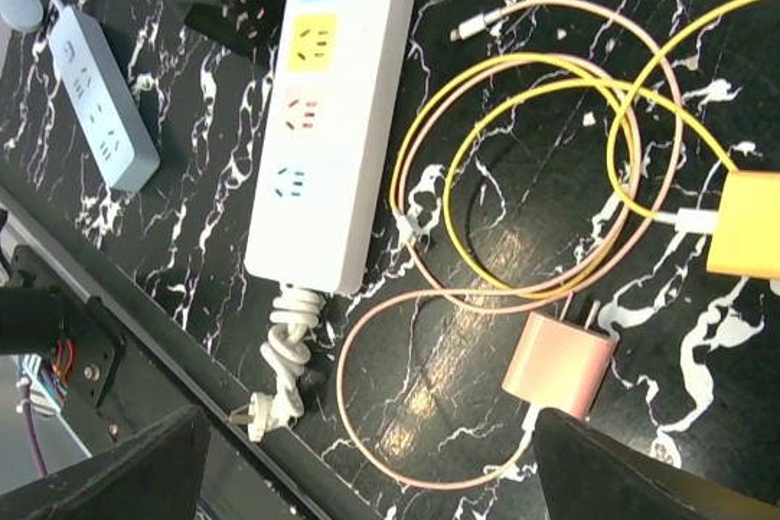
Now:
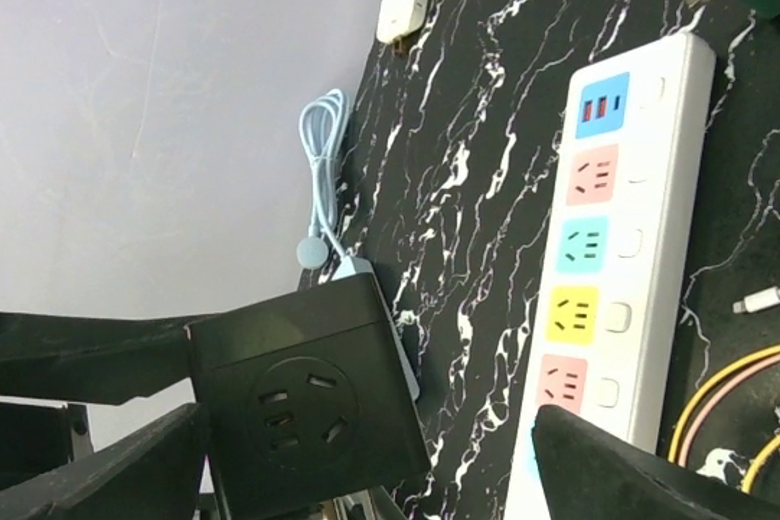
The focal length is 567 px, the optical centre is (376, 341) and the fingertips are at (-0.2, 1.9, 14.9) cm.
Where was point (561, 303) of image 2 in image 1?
[303, 33]
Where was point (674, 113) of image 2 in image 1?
out of view
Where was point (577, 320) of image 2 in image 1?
[317, 48]
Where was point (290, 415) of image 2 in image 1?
out of view
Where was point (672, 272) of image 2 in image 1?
[403, 0]
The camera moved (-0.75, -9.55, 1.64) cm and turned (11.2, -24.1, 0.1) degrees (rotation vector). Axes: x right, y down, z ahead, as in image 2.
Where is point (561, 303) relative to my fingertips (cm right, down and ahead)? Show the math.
In image 1: (303, 33)
Lens distortion: small
Without the rotation = (303, 33) rotated by (-11.2, 24.1, -0.1) degrees = (543, 158)
Parallax in y = 158 - 303 = -145 px
Pixels from centre = 158 - 341 = -183 px
Depth = (focal length * move down - pixels from centre * move ahead) / parallax = (567 * (-9.55) - (-183) * 1.64) / (-145) = (-5414.85 - (-300.12)) / (-145) = -5114.73 / (-145) = 35.3 cm
Right of the camera = (x - centre x) * depth / focal length = (561 - 376) * 35.3 / 567 = 11.5 cm
Down from the camera = (y - centre y) * depth / focal length = (303 - 341) * 35.3 / 567 = -2.4 cm
From the fingertips = (right, down, depth) - fingertips = (11.5, -2.4, 35.3) - (-0.2, 1.9, 14.9) = (11.7, -4.3, 20.4) cm
Is that point where the fingertips would close? no
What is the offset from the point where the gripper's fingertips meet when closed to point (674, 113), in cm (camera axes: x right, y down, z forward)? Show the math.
In image 1: out of view, so can't triangulate
Depth: about 29.5 cm
Right of the camera: about 15.7 cm
Down from the camera: about -12.1 cm
From the fingertips = (right, down, depth) - fingertips = (15.7, -12.1, 29.5) - (-0.2, 1.9, 14.9) = (15.9, -14.0, 14.6) cm
Is that point where the fingertips would close? no
